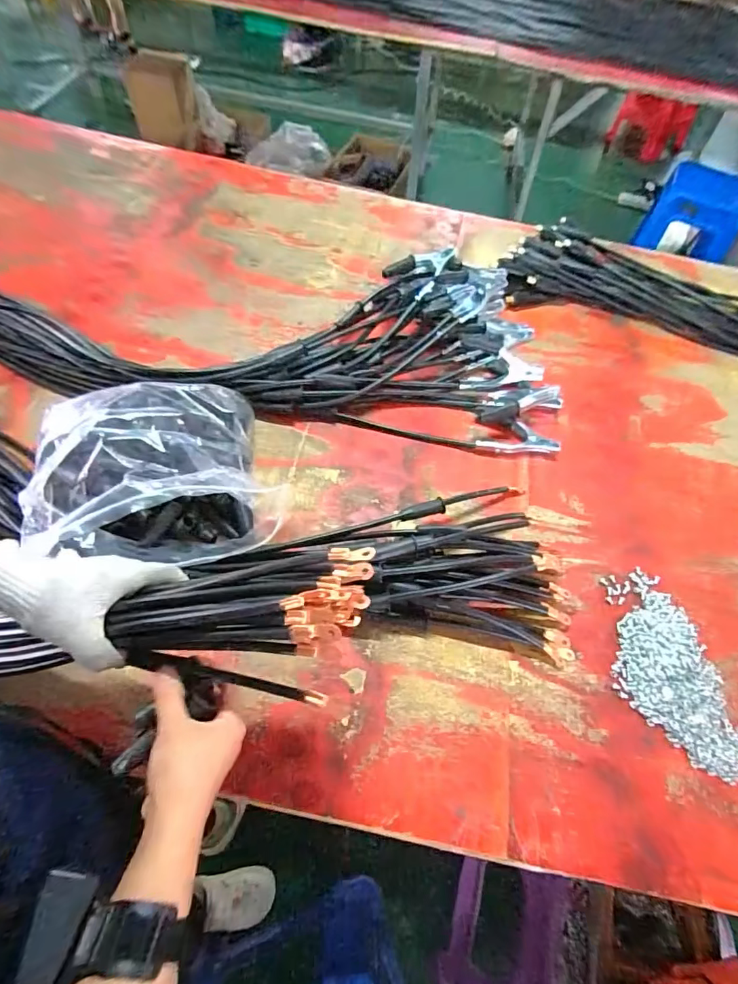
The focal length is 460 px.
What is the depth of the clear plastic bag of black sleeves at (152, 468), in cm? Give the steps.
Edges: (21, 492), (286, 492)
Actual size ≈ 33.1 cm
Size in the image = 286 - 21 = 265 px
Depth = focal length * actual size / size in the image = 460 * 33.1 / 265 = 57.5 cm
